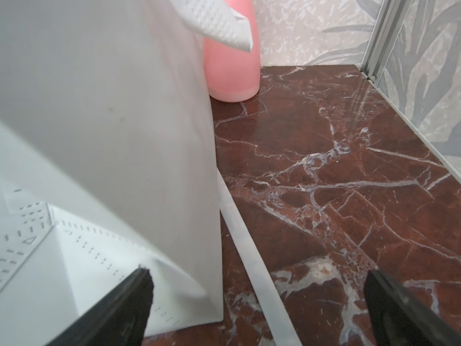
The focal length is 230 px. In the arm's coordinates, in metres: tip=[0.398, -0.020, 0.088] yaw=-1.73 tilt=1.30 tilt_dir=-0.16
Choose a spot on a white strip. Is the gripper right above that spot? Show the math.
White strip: pixel (284, 335)
Going straight down, the gripper lands at: (257, 328)
Offset right in the picture ~ 0.018 m
Offset up in the picture ~ -0.002 m
Picture right, in the arm's axes = (cos(yaw), sin(yaw)) = (cos(-1.73), sin(-1.73)) = (-0.159, -0.987)
Picture up, in the arm's axes = (-sin(yaw), cos(yaw)) = (0.987, -0.159)
Move = offset right * picture right + offset up * picture up = 0.018 * (-0.159, -0.987) + (-0.002) * (0.987, -0.159) = (-0.005, -0.017) m
Goal = tip + move = (0.398, -0.020) + (-0.005, -0.017) = (0.393, -0.037) m
Distance to move = sqrt((-0.005)**2 + (-0.017)**2) = 0.018 m
Lined up (within 0.02 m)? 0.018 < 0.02, so yes
